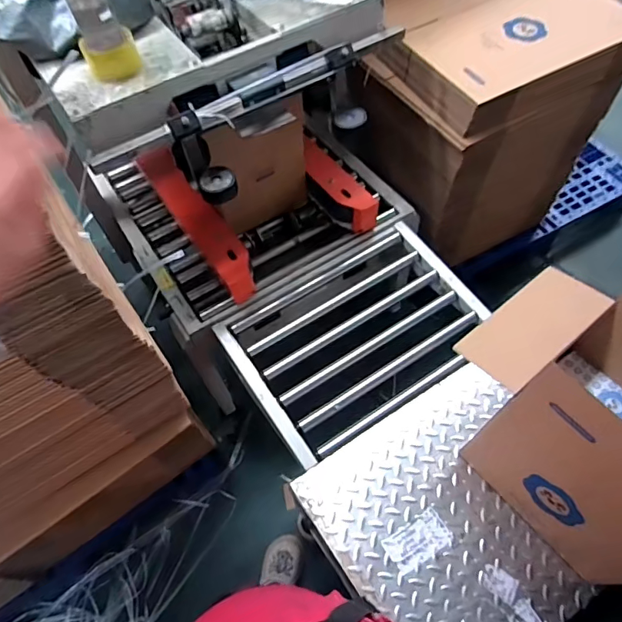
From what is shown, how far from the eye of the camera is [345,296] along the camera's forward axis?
4.157 ft

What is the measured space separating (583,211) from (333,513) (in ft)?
5.74

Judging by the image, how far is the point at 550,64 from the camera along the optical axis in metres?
1.16

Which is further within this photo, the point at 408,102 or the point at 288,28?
the point at 408,102

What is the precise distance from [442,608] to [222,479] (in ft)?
2.91

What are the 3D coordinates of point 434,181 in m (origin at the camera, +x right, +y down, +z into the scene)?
(0.358, -0.366, 1.401)

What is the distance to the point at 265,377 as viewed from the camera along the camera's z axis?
1.09m

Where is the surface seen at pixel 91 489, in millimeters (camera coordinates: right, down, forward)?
(-479, 392, 993)

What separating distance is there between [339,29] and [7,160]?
88.6cm

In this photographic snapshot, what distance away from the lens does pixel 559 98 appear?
4.046 feet

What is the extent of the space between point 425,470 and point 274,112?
0.81 metres

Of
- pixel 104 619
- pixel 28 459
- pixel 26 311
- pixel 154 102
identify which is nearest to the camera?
pixel 26 311

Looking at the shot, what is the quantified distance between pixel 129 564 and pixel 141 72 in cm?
131.3

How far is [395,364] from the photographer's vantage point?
45.21 inches

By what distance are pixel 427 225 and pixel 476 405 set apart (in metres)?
0.70

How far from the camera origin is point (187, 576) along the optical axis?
1.36 metres

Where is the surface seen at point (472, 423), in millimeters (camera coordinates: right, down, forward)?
(360, 253, 1018)

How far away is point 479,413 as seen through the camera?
103.2 cm

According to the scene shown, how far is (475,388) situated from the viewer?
1069mm

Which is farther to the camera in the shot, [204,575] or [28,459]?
[204,575]

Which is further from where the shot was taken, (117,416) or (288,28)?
(288,28)

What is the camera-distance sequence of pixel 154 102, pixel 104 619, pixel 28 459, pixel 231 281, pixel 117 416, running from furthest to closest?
1. pixel 104 619
2. pixel 231 281
3. pixel 154 102
4. pixel 117 416
5. pixel 28 459

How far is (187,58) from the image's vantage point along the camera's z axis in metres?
0.95
